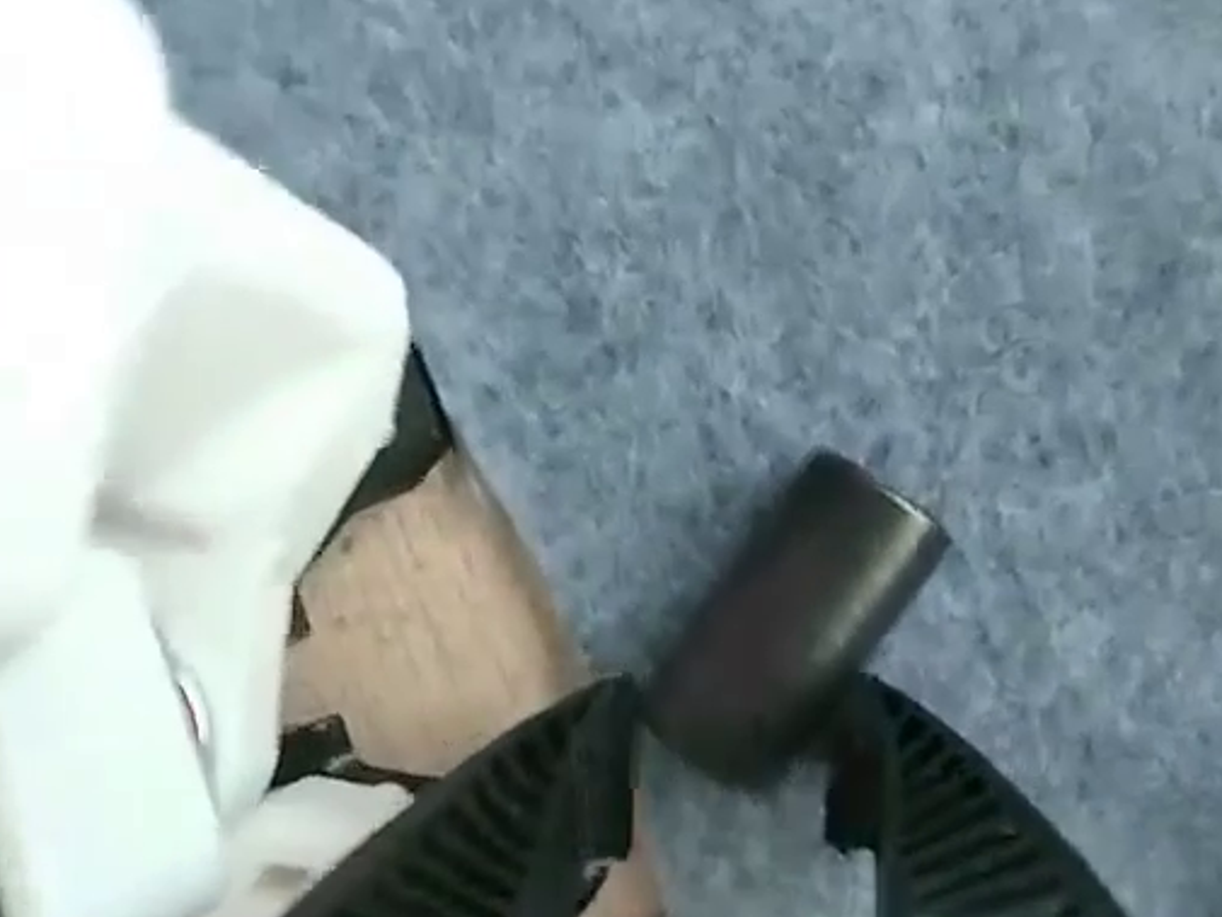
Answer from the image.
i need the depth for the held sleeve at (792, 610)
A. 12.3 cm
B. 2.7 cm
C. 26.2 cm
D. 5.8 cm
A.
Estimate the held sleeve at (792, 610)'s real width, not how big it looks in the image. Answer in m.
0.019 m
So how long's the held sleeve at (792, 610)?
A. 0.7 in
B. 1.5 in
B.
